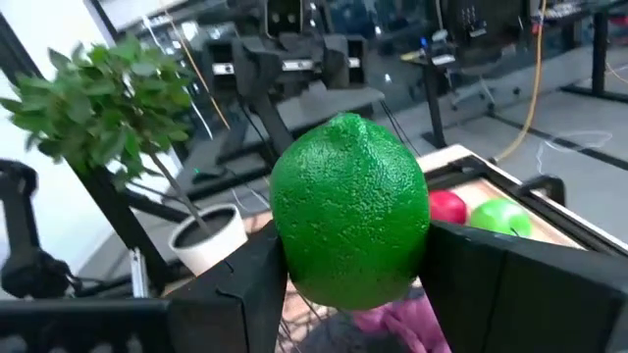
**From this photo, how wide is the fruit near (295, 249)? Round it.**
Maybe 4cm.

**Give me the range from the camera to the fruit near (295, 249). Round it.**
Close to 9cm.

